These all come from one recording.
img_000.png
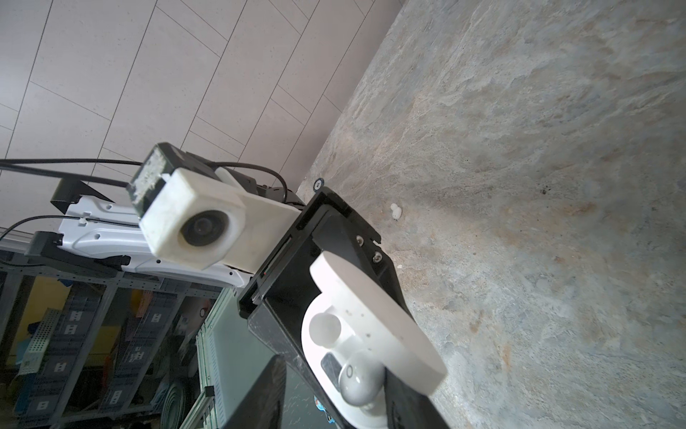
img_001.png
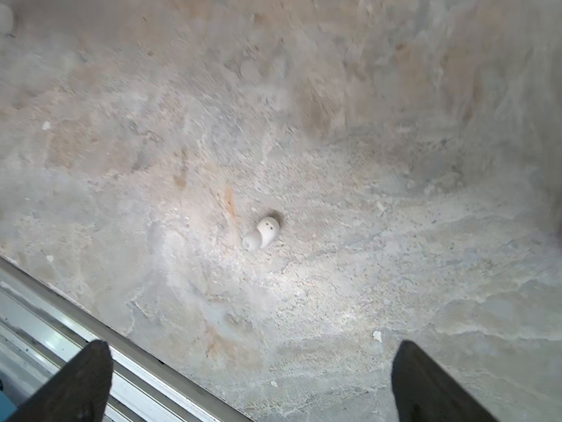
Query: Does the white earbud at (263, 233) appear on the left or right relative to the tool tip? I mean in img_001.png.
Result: right
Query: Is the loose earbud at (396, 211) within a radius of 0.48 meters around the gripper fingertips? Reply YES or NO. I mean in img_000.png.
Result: YES
